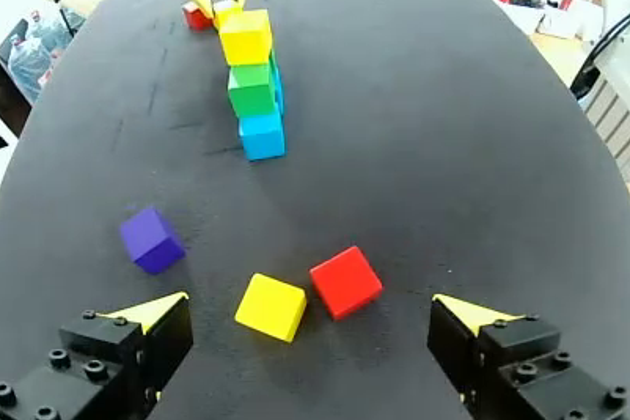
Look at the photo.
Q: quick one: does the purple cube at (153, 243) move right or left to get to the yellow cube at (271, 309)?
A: right
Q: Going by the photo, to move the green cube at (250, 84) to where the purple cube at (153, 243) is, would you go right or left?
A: left
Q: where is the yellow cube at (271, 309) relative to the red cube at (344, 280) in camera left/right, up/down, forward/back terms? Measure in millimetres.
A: 41 mm to the left, then 15 mm down, then 7 mm back
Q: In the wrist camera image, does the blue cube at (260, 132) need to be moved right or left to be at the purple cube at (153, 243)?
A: left
